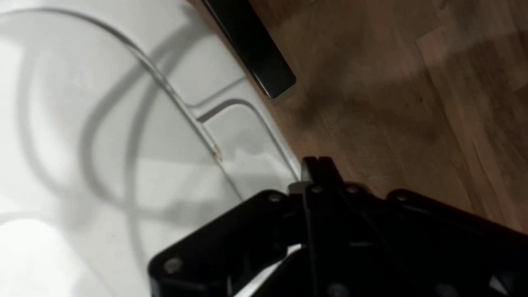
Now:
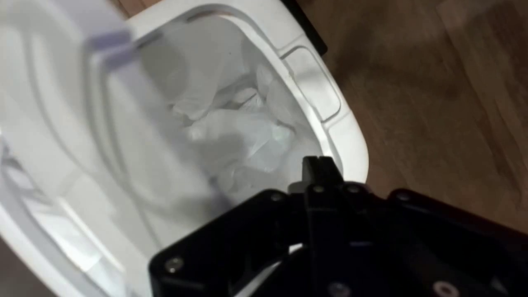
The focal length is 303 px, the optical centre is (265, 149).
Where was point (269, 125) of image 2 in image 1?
hidden
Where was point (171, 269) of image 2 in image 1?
on the gripper
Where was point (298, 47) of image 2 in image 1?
[231, 102]
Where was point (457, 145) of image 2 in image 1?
[436, 193]
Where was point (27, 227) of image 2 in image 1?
out of view
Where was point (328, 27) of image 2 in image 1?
[298, 55]
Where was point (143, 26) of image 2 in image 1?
out of view
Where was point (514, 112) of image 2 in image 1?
[493, 159]
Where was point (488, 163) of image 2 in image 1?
hidden
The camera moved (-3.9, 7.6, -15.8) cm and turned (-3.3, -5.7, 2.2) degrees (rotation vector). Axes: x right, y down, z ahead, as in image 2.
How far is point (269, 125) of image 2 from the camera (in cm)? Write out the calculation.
Match in image 1: hidden, so can't triangulate
Depth ≈ 33.5 cm
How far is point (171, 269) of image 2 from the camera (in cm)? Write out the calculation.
Match in image 1: it moves with the camera, so can't triangulate
Depth ≈ 8.4 cm
